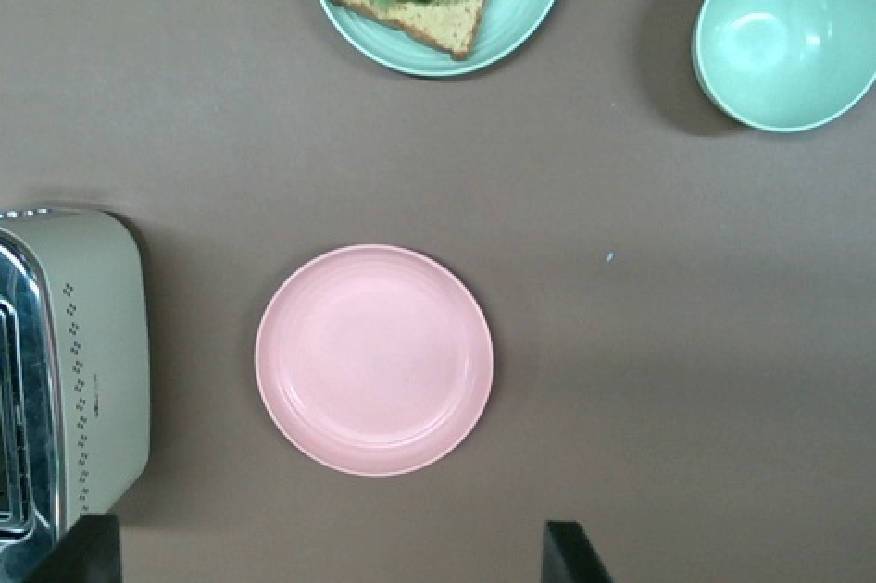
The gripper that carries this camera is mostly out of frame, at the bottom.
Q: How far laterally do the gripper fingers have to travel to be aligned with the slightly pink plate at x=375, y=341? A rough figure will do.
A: 7 mm to the right
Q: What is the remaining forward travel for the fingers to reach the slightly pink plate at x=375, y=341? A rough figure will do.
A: roughly 449 mm
